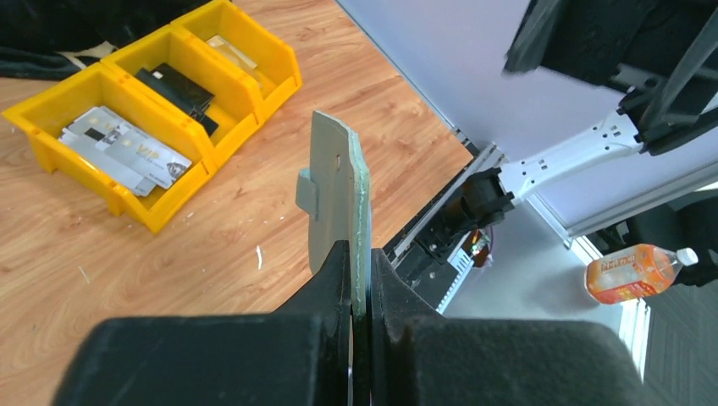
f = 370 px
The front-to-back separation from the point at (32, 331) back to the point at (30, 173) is 5.8 centimetres.
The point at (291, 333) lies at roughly 3.5 centimetres from the camera.
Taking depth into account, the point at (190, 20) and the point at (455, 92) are 60.1 centimetres apart.
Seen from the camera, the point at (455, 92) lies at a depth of 89.8 centimetres.
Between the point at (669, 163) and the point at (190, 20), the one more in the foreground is the point at (190, 20).
